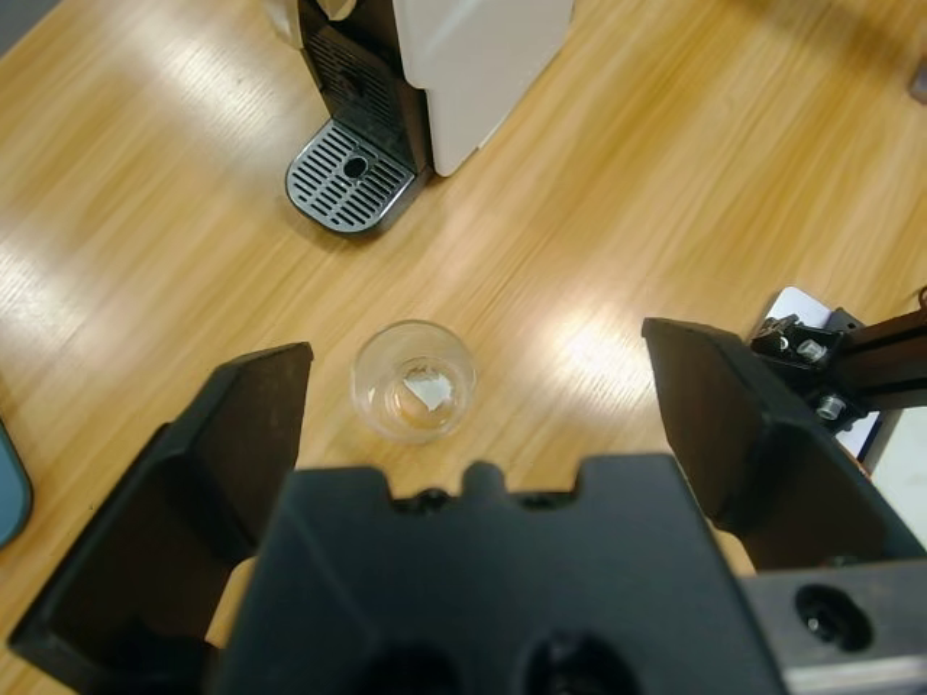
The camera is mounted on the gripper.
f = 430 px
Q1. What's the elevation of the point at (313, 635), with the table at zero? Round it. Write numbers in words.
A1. twenty-seven centimetres

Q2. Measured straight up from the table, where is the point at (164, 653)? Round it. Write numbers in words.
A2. twenty-five centimetres

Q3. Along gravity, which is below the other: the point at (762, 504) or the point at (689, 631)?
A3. the point at (762, 504)

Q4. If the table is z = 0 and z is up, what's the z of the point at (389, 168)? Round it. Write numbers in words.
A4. two centimetres

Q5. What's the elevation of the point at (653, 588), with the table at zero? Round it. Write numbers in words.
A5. twenty-seven centimetres

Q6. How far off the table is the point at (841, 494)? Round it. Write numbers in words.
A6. twenty-six centimetres

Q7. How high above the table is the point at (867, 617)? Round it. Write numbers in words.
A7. twenty-seven centimetres

